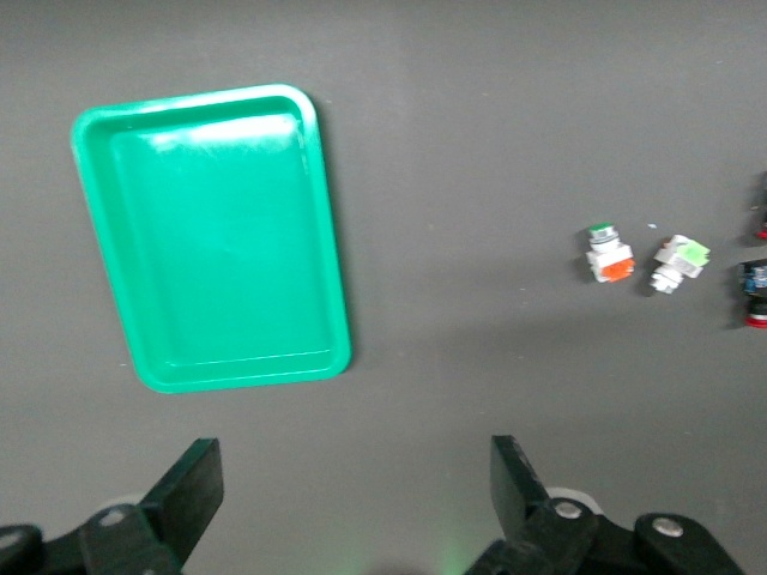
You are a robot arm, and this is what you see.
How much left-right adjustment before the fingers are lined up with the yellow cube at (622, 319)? There isn't a yellow cube in this view.
